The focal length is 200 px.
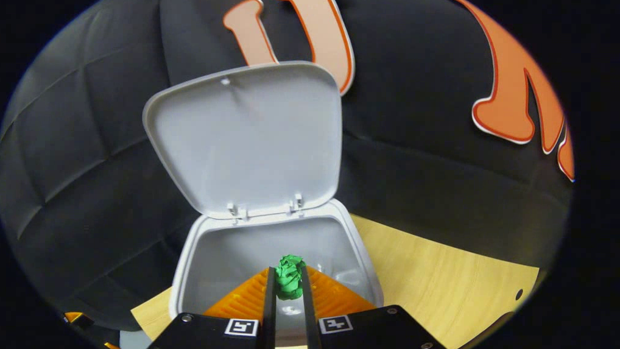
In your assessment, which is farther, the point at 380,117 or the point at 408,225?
the point at 408,225

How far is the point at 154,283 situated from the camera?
0.435 metres

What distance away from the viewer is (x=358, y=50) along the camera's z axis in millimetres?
241

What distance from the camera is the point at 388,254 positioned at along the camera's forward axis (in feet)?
1.463

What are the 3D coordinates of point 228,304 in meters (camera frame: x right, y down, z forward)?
(-0.038, 0.074, 0.071)

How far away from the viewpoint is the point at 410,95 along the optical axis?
270 millimetres

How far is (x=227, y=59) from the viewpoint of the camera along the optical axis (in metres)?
0.255

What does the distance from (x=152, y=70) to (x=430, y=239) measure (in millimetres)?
823

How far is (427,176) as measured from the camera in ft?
1.122

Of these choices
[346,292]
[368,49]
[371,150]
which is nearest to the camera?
[346,292]

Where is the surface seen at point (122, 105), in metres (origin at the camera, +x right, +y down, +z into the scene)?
(-0.469, -0.213, 0.299)

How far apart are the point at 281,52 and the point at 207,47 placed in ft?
0.434

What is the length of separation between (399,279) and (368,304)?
0.420 meters

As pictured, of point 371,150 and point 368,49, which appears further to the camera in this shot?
point 371,150

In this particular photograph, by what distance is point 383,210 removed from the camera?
1.433ft

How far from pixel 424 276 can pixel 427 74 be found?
0.487 meters

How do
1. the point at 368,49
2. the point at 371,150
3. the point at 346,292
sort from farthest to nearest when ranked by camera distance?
1. the point at 371,150
2. the point at 368,49
3. the point at 346,292

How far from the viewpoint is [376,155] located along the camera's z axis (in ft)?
1.176

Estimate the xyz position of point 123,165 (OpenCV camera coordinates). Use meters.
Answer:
(-0.536, -0.035, 0.379)

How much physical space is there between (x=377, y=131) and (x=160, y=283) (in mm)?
854

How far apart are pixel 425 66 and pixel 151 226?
2.733 ft

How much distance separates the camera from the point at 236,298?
79 millimetres

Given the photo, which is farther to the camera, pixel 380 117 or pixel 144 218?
pixel 144 218
